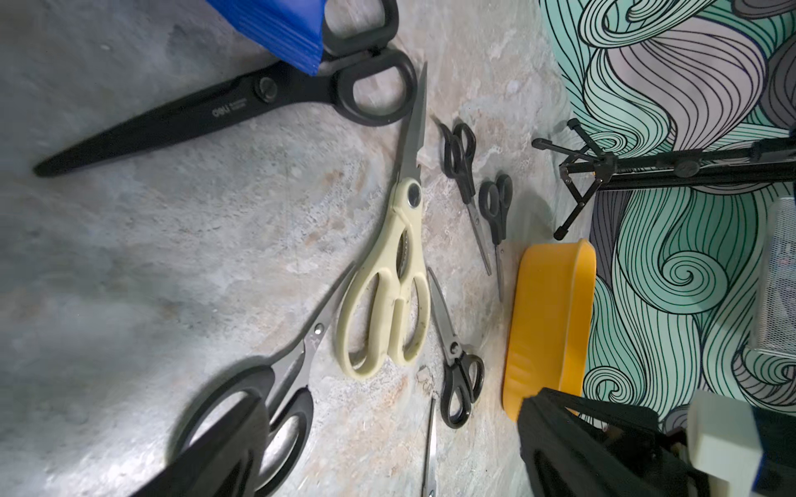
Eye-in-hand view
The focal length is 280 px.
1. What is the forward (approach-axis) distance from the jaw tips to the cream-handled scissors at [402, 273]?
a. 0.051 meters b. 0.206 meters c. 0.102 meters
c
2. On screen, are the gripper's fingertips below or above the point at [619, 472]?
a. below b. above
b
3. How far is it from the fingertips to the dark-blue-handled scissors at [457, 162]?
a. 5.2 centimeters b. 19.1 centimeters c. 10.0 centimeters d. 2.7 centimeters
b
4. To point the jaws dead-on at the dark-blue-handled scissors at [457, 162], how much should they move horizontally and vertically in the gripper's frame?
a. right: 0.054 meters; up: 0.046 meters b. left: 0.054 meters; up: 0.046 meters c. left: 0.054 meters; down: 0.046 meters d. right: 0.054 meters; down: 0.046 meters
a
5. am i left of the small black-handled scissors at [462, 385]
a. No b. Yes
b
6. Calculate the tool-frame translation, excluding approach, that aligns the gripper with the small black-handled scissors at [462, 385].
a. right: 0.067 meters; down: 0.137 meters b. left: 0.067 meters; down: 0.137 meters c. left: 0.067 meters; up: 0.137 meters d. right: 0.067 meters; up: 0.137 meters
a
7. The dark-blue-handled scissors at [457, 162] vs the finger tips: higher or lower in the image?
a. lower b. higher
b
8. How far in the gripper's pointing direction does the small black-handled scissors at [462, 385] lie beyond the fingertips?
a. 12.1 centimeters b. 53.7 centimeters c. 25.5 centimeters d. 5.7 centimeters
a
